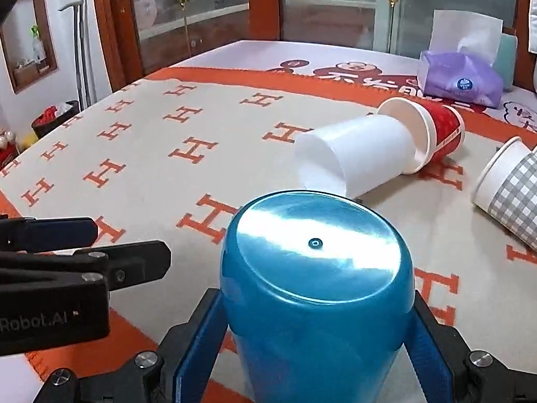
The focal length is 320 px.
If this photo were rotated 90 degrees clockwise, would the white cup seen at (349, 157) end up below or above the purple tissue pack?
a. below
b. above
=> b.
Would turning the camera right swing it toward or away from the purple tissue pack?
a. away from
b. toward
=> b.
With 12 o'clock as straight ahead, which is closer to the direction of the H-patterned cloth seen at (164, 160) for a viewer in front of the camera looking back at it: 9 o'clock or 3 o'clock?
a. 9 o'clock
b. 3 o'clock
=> b.
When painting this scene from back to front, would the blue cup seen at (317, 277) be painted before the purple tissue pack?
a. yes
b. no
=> b.
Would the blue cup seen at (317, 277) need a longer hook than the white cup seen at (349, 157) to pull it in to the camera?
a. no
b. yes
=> a.
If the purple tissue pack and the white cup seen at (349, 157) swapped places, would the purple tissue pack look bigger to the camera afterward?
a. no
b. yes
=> b.
